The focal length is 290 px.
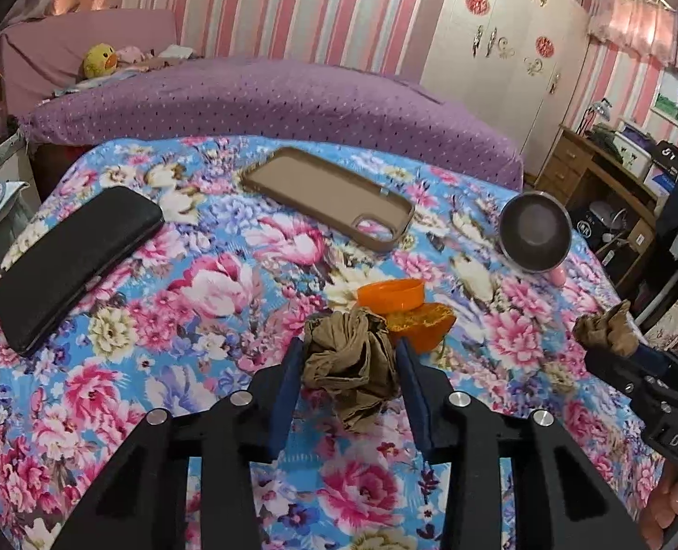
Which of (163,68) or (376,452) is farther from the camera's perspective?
(163,68)

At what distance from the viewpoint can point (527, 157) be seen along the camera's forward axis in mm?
2184

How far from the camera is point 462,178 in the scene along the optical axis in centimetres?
32.5

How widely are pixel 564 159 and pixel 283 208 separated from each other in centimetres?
232.6

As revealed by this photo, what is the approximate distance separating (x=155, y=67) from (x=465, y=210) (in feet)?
6.153

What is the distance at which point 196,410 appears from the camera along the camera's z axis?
0.360ft

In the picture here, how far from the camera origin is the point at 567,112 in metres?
1.795

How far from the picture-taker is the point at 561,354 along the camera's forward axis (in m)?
0.173

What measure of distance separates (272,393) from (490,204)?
0.327 m

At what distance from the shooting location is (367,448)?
11.5 cm

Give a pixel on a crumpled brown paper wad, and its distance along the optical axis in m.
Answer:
(349, 365), 0.110 m

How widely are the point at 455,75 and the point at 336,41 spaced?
110.1 cm

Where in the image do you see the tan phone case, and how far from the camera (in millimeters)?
(331, 197), 240 millimeters

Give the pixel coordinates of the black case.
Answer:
(74, 262)

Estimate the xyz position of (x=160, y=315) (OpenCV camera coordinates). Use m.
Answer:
(-0.099, 0.023, 0.136)

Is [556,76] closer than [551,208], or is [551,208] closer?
[551,208]

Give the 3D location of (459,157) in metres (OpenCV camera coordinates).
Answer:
(0.395, -0.391, 0.841)

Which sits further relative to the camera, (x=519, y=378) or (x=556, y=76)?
(x=556, y=76)

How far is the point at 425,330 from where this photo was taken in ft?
0.475

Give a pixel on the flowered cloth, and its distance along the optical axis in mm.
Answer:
(172,397), 110 mm

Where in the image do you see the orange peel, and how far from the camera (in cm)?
(419, 325), 14.5 cm

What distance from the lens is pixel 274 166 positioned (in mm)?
255
